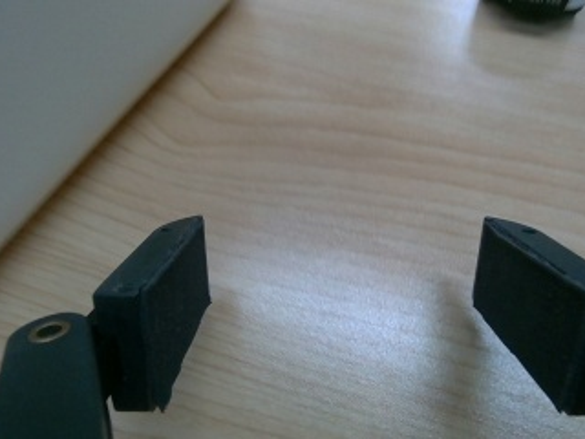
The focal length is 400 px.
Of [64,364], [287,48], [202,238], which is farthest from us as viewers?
[287,48]

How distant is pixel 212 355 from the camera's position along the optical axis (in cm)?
10.6

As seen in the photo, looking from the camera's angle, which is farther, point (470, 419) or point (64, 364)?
point (470, 419)

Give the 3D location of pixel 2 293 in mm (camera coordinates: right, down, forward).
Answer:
(-85, 22, 119)

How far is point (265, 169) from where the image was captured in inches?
5.35

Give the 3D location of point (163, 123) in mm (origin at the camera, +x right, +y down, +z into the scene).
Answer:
(-48, -36, 149)

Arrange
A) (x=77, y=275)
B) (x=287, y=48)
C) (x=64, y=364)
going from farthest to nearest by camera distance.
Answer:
1. (x=287, y=48)
2. (x=77, y=275)
3. (x=64, y=364)

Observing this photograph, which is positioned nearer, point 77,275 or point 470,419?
point 470,419

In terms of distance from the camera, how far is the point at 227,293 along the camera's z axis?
0.114 meters

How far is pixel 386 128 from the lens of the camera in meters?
0.142

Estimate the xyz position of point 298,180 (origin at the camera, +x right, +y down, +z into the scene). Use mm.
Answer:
(2, -13, 133)

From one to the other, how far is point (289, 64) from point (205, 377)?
4.77 inches

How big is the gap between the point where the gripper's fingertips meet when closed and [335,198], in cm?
2.1

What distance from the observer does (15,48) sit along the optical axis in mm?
105

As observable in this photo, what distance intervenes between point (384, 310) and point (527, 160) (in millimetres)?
74

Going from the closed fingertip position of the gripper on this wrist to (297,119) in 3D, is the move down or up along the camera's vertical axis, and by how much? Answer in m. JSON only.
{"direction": "up", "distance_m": 0.043}

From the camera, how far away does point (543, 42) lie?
0.160 metres

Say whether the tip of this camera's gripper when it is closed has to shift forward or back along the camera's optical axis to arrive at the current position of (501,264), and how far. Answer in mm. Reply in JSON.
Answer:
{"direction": "back", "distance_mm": 31}

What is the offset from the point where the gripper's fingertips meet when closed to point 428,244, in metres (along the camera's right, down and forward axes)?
(0.028, 0.001, 0.006)

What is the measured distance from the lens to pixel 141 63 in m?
0.142

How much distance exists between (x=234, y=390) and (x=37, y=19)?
11.0 centimetres

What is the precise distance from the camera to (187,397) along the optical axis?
0.332ft

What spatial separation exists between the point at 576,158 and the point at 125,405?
0.488ft

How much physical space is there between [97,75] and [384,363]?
12.3 centimetres

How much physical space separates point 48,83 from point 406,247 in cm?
11.4

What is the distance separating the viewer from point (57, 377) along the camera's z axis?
54 millimetres

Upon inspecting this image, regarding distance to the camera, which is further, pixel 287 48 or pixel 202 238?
pixel 287 48
